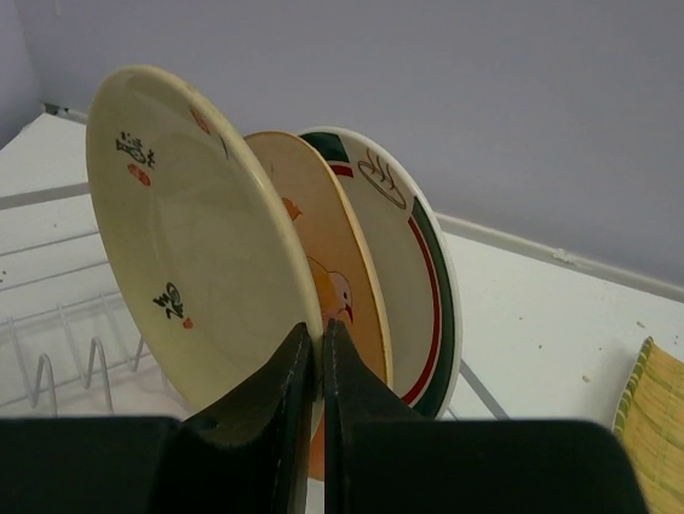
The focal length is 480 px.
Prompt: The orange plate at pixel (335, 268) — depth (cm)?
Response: It's roughly 24.5 centimetres from the lens.

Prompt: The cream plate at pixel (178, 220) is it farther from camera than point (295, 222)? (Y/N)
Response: N

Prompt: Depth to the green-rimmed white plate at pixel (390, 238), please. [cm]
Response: Approximately 26.3 centimetres.

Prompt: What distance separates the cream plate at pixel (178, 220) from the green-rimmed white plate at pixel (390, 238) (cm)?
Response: Approximately 11.3 centimetres.

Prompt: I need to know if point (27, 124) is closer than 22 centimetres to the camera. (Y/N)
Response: N

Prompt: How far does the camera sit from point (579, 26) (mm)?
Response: Maybe 394 millimetres.

